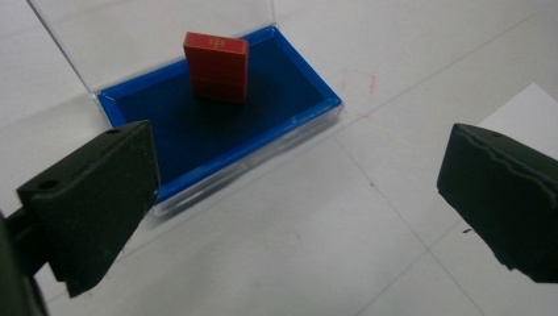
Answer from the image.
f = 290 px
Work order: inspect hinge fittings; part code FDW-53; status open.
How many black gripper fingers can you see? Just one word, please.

Two

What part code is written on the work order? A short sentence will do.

The part code is FDW-53.

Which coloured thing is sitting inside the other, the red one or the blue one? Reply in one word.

Red

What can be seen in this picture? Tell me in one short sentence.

There is a small red box, a blue case with clear sides, a white surface, a white sheet at the right and black gripper fingers.

